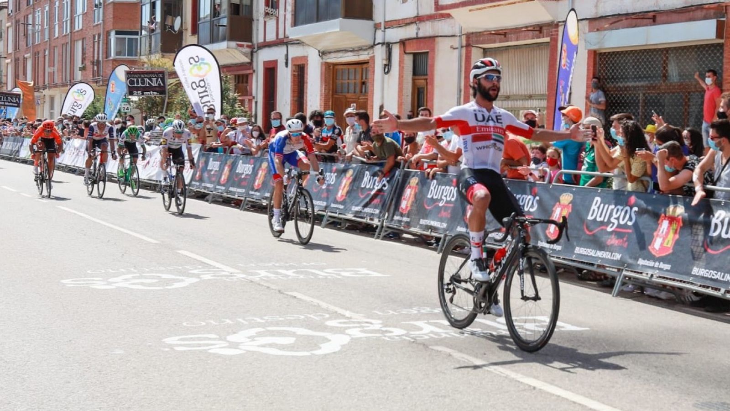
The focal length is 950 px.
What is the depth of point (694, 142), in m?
11.109
